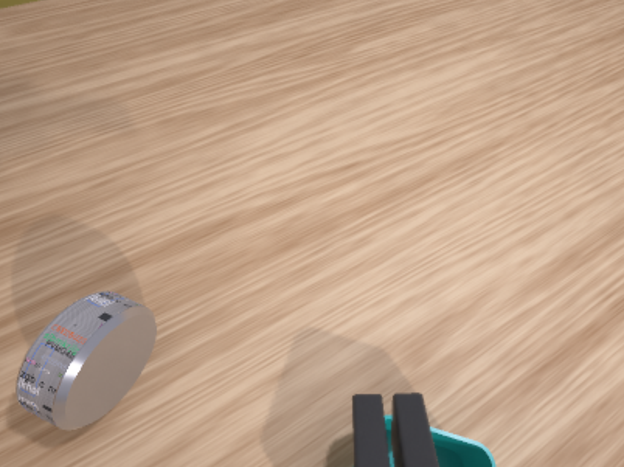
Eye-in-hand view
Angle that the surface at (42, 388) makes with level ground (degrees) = 39
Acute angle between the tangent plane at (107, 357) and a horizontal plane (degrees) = 90
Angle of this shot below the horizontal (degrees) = 59
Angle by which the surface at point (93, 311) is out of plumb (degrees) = 59
